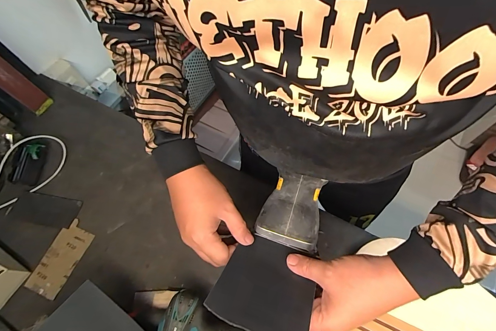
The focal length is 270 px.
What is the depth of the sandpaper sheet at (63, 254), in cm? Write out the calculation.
Opposite edges: (78, 219), (30, 290)
Actual size ≈ 17.2 cm
Size in the image = √((78 - 30)² + (290 - 219)²) = 86 px
Depth = focal length × actual size / size in the image = 270 × 17.2 / 86 = 54.0 cm
